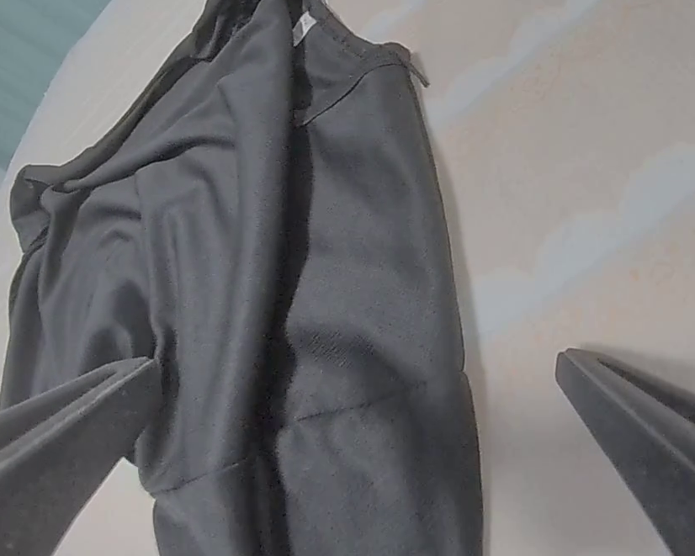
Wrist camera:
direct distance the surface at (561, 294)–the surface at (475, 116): 69 millimeters
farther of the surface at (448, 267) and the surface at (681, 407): The surface at (448, 267)
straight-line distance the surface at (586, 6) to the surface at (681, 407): 130 millimeters
